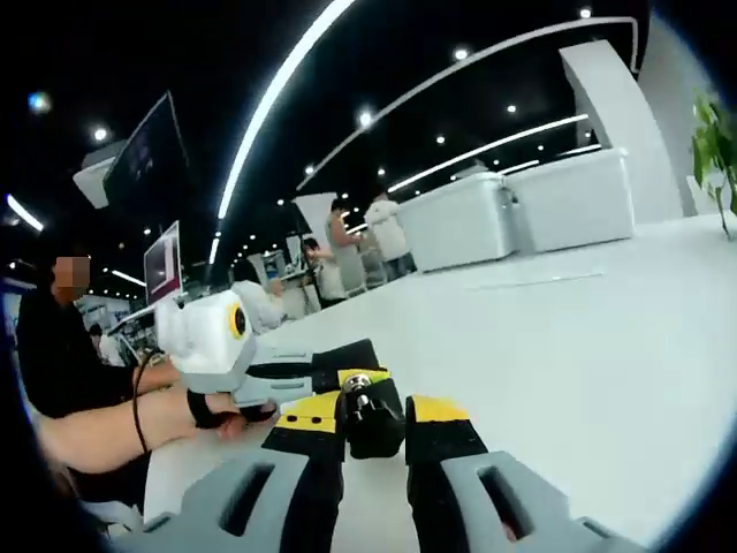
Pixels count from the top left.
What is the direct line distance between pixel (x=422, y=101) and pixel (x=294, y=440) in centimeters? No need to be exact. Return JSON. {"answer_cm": 397}
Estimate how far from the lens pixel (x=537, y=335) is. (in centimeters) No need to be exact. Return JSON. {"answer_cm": 21}
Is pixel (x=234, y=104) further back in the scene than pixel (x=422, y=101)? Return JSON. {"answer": false}
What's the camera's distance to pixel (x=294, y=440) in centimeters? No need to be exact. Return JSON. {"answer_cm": 6}
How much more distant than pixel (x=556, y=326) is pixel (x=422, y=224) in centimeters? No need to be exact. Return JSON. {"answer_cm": 65}
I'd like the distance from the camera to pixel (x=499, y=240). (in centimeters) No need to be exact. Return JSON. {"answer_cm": 69}
